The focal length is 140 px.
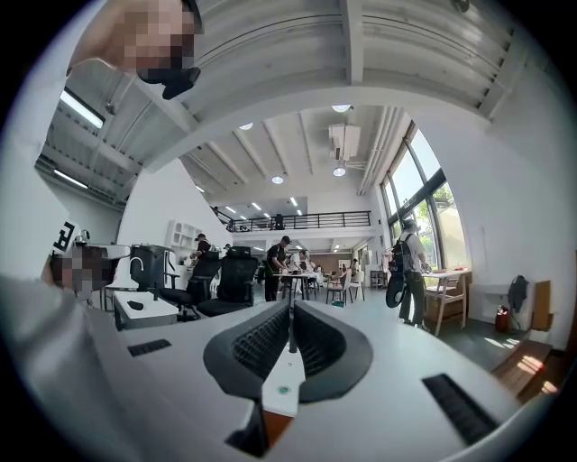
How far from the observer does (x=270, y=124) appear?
4.65 meters

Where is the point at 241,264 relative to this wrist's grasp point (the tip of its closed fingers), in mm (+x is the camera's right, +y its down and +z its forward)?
(-710, 409, 1681)

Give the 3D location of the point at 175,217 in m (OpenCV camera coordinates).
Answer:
(-3.350, -0.394, 3.140)

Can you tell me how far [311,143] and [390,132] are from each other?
3.34 m

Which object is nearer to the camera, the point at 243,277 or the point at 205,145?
the point at 243,277

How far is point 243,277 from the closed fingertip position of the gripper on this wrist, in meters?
1.81

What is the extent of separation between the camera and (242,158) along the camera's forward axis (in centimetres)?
642.0

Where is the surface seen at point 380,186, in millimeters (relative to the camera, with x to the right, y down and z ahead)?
(4228, -2199, 5707)

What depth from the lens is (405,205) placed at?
3.75 m

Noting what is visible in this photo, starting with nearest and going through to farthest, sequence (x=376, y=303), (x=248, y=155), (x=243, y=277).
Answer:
1. (x=243, y=277)
2. (x=376, y=303)
3. (x=248, y=155)

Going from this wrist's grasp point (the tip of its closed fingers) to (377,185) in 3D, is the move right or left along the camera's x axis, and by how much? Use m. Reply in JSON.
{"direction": "right", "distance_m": 4.109}

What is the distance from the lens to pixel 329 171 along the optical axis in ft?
24.36

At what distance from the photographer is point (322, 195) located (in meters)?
7.49

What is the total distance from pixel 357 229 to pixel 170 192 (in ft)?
25.15

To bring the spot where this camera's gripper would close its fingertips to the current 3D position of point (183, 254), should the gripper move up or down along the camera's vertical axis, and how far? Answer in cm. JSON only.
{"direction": "down", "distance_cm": 62.7}

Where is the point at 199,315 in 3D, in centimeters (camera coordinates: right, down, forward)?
(-127.6, 114.9, 146.4)

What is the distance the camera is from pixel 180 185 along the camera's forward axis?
3.29 m

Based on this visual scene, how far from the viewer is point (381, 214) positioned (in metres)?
5.35

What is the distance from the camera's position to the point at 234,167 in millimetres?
6888

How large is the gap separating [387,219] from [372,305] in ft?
13.22

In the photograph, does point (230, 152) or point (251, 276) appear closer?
point (251, 276)

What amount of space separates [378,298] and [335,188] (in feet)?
19.64

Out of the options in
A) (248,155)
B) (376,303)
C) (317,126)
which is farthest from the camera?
(248,155)

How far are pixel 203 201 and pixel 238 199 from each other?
4.23 metres

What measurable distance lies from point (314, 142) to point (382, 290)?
6969mm

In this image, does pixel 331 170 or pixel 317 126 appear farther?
pixel 331 170

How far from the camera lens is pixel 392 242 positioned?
4884mm
